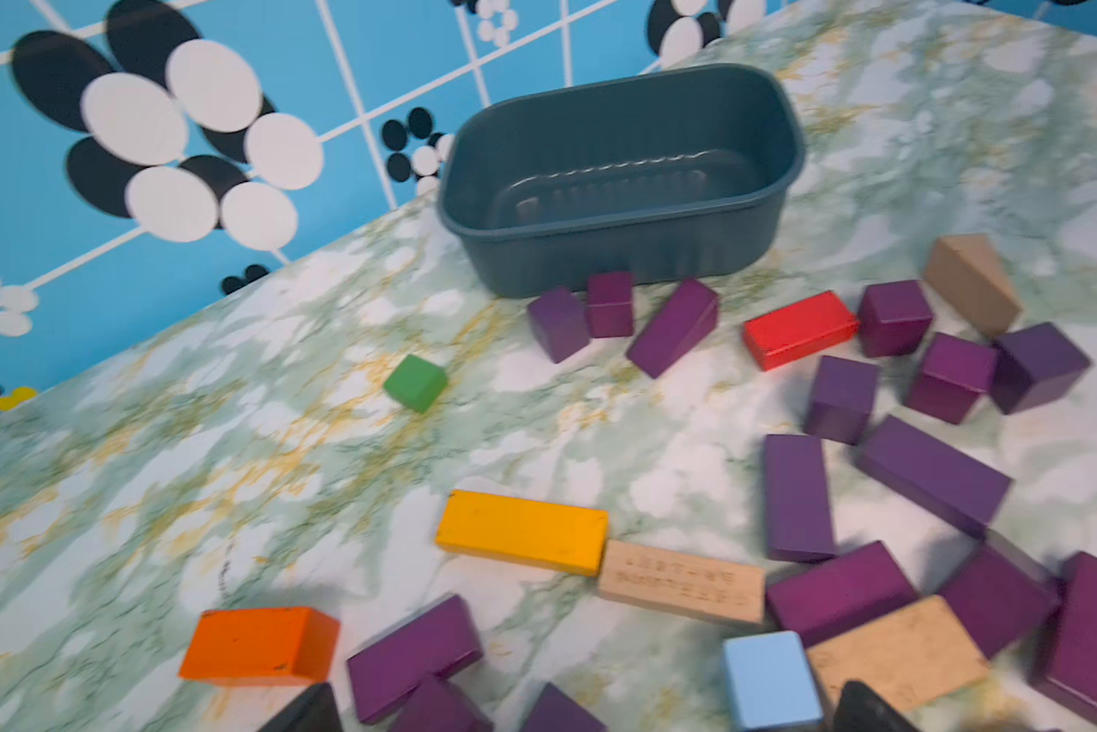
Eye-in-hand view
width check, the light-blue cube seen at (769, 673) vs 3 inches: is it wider No.
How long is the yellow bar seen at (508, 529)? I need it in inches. 3.5
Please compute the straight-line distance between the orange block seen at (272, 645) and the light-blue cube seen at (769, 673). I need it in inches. 8.7
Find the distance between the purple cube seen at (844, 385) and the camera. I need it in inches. 10.4
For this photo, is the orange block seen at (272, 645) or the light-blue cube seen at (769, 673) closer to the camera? light-blue cube
